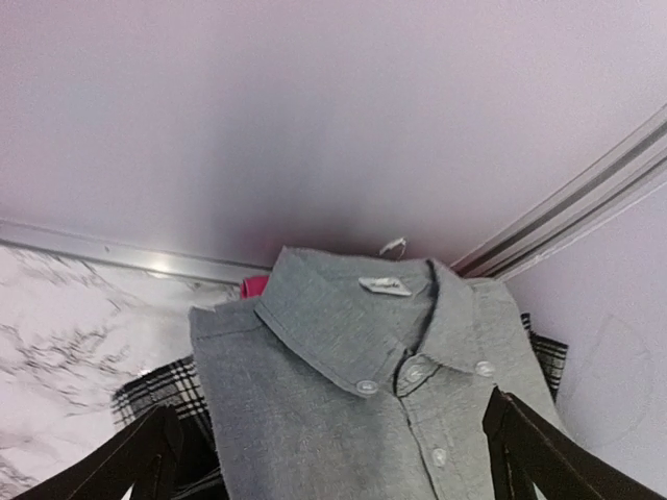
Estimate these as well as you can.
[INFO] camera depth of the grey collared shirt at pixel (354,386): 0.190 metres
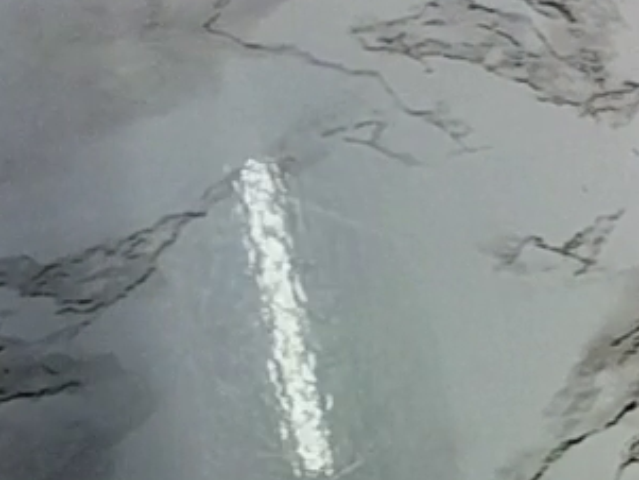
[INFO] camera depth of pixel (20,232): 0.136 metres
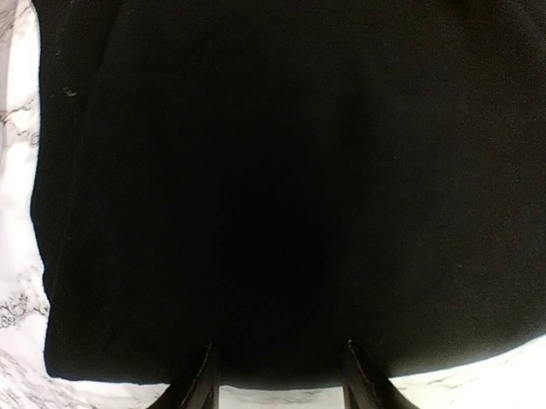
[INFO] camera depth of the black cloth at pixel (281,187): 0.088 metres
